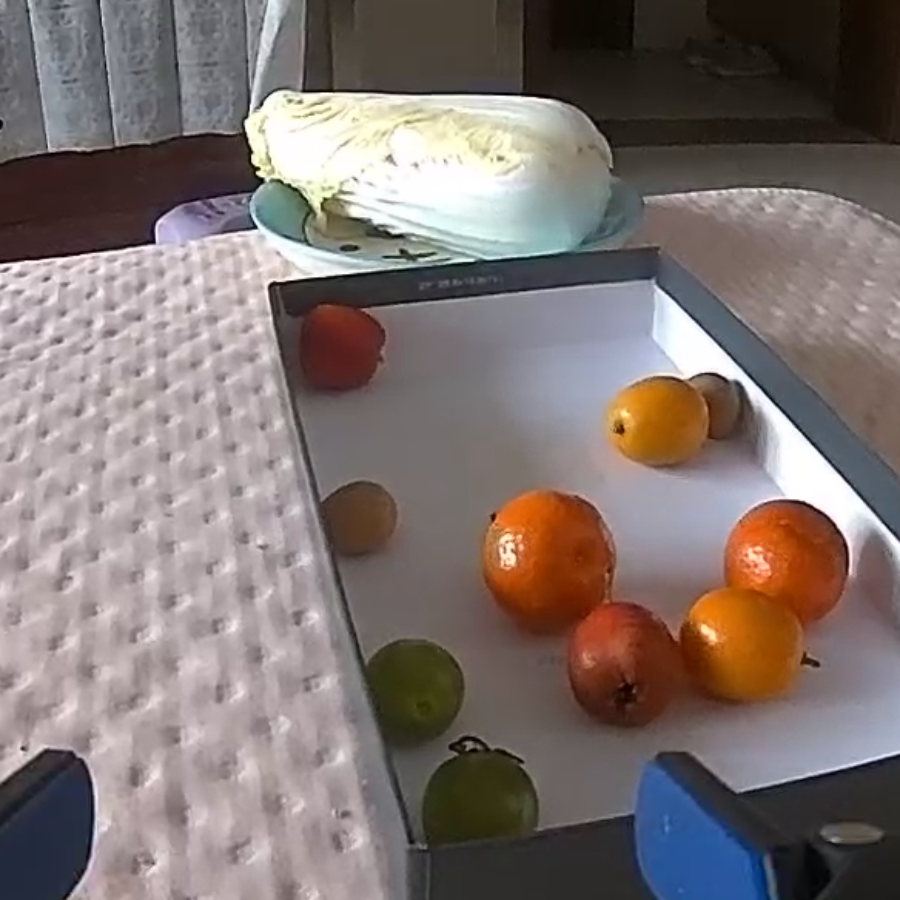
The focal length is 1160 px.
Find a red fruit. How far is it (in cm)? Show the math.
Pixel: (621, 654)
Edges: (579, 622), (665, 708)
Size in the image = √((665 - 579)² + (708 - 622)²) = 122 px
Real size ≈ 3.2 cm
Depth = focal length × real size / size in the image = 1160 × 3.2 / 122 = 30.4 cm
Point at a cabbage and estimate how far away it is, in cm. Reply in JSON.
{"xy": [476, 174], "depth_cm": 53.6}
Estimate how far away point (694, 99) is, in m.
2.749
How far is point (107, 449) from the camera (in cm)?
44.4
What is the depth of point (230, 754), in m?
0.305
